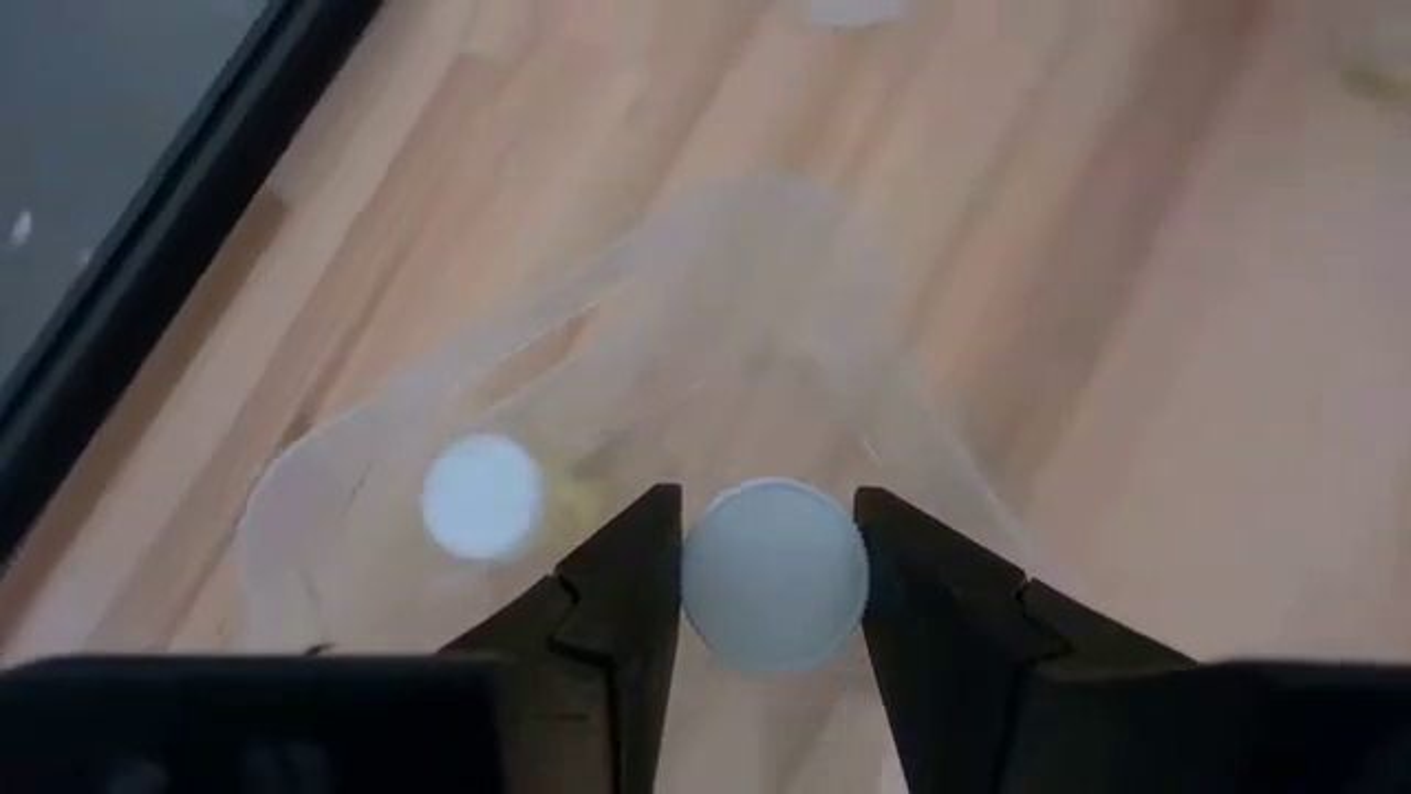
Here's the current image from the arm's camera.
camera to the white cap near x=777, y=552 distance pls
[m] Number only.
0.087
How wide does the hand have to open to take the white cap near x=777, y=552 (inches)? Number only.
0.9
